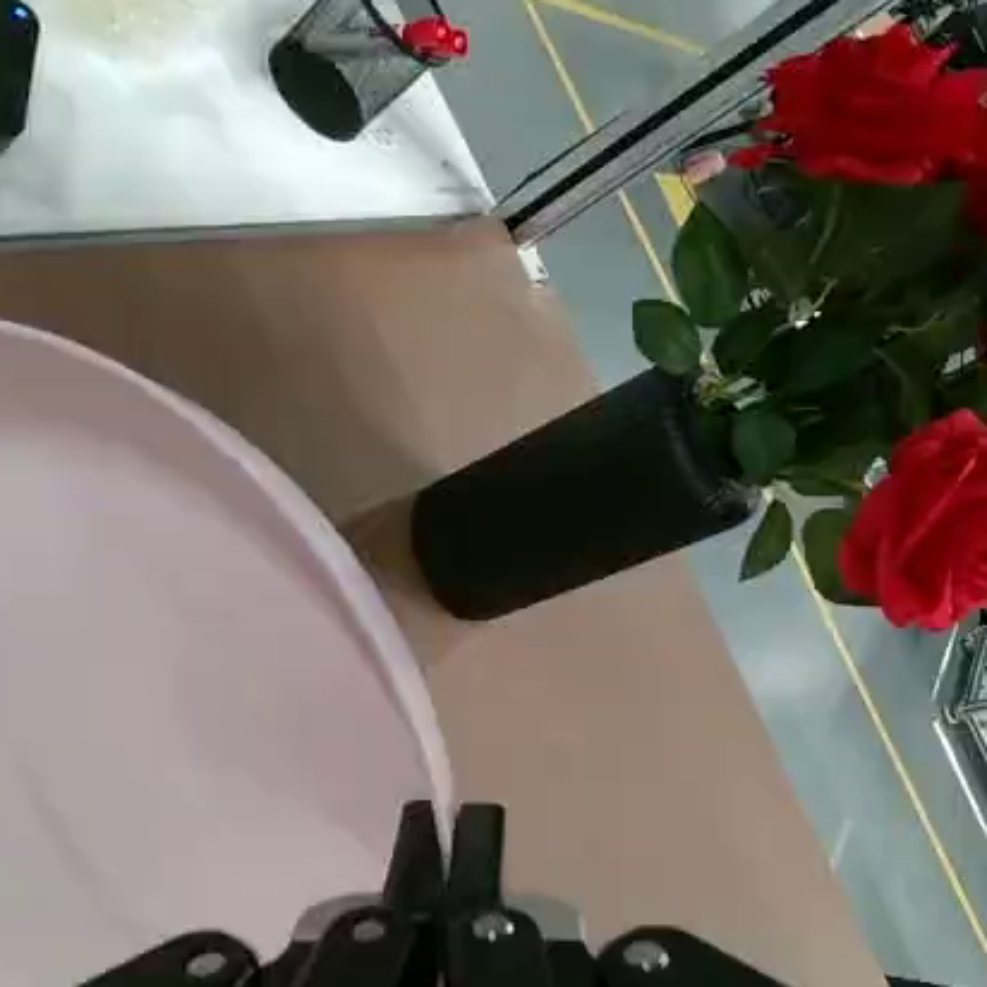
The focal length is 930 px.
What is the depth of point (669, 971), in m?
0.098
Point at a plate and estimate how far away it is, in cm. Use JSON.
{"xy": [85, 698], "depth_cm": 18.8}
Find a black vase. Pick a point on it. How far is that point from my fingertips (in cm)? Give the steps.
Where the fingertips would meet: pixel (460, 842), depth ~ 15.6 cm
Black vase: pixel (621, 482), depth ~ 47.8 cm
Forward = object depth - fingertip depth = 47.8 - 15.6 = 32.2 cm
Right of the fingertips ~ 6.5 cm
Down from the fingertips ~ -7.2 cm
Total distance = sqrt(forward**2 + right**2 + down**2) = sqrt(32.2**2 + 6.5**2 + (-7.2)**2) = 33.6 cm
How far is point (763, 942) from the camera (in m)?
0.700
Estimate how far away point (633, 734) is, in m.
0.670
